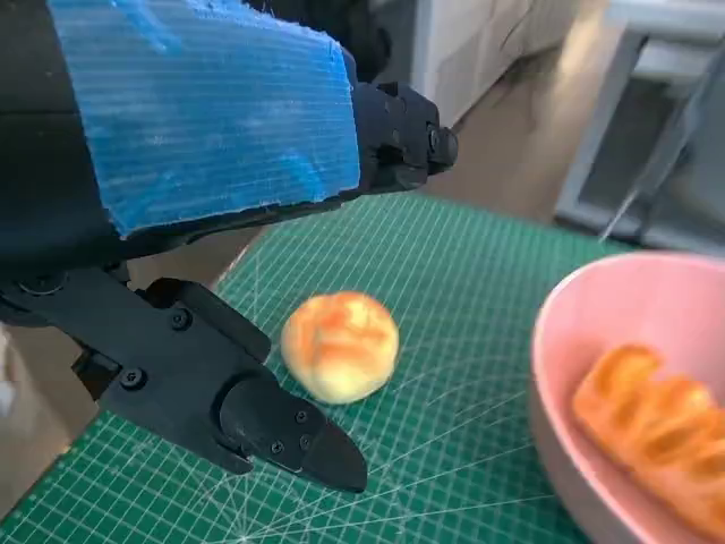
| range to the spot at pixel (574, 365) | 11.1 inches |
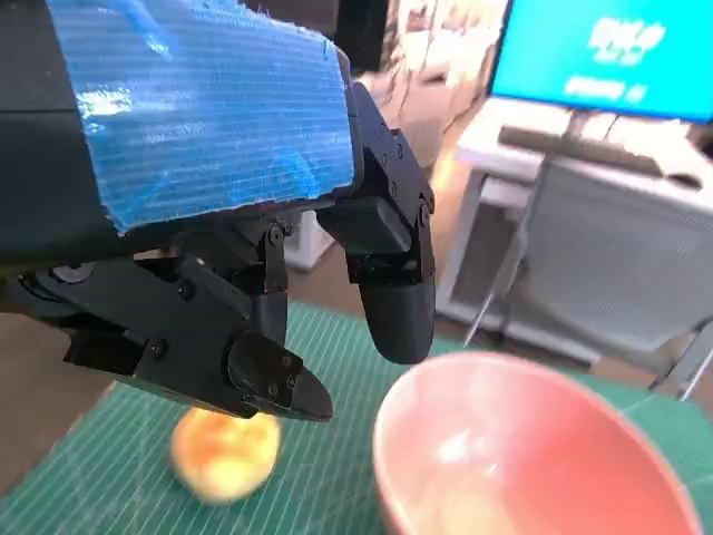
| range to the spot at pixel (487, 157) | 41.9 inches |
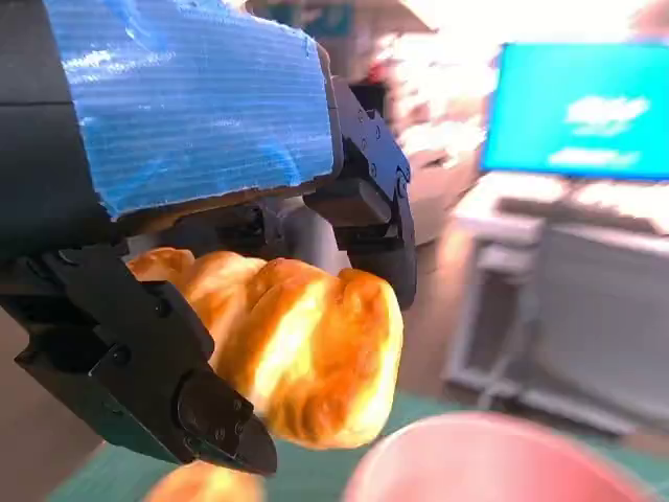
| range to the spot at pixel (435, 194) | 107.8 inches |
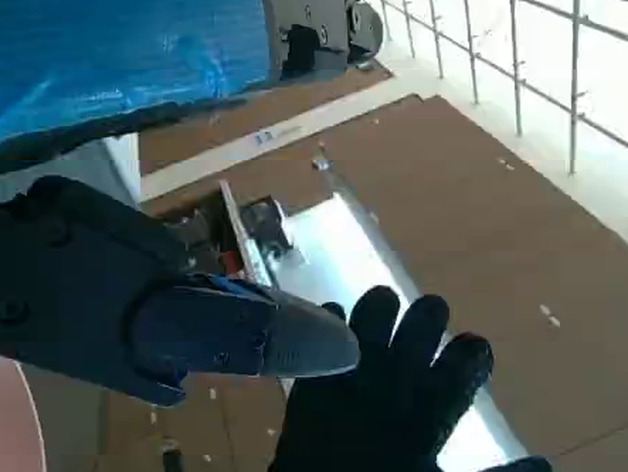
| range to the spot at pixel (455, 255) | 98.9 inches |
